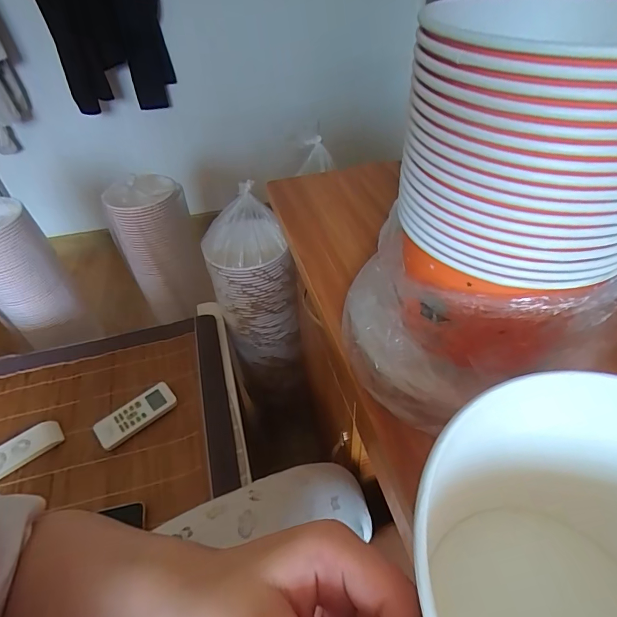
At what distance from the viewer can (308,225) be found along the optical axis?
0.565m

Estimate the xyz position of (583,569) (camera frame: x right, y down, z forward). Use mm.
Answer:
(171, 162, 250)

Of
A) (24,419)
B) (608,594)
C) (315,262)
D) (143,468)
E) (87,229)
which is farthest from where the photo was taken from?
(87,229)

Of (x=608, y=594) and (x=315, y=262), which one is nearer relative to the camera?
(x=608, y=594)

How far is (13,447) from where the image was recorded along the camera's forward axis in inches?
26.57

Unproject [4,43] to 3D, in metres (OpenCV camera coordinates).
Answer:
(-0.989, -0.865, 1.334)

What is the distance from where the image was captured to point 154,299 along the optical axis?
1.150 metres

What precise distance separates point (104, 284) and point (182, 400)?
4.441 feet

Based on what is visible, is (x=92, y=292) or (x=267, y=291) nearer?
(x=267, y=291)

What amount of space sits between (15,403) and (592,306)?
890mm

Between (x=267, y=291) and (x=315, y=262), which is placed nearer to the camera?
(x=315, y=262)

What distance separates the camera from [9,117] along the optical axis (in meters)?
1.402

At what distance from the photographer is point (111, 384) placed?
0.777m

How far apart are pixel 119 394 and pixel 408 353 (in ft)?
2.041

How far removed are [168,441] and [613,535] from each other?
0.622 metres

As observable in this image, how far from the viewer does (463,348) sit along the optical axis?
1.002ft

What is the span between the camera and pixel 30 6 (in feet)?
3.984

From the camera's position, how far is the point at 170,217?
3.188ft

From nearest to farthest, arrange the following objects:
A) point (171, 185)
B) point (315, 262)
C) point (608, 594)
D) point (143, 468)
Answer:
point (608, 594), point (315, 262), point (143, 468), point (171, 185)

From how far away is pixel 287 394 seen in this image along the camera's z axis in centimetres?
104.7

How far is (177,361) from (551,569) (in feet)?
2.235

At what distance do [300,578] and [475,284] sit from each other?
0.624 ft

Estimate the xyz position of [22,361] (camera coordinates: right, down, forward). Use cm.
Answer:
(-56.0, 10.3, 82.3)
